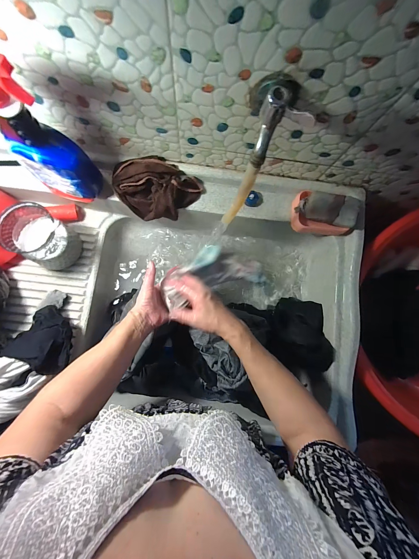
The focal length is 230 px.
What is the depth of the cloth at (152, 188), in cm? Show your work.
Opposite edges: (113, 188), (205, 188)
Actual span ≈ 20.2 cm
Apparent span = 205 - 113 = 92 px
Depth = focal length * actual span / apparent span = 230 * 20.2 / 92 = 50.5 cm
